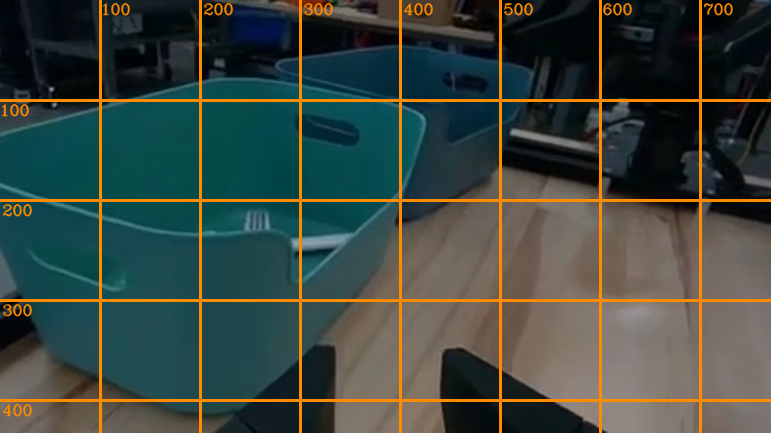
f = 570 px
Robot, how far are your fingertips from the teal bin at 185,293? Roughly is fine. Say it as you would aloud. One hundred fifty-eight millimetres
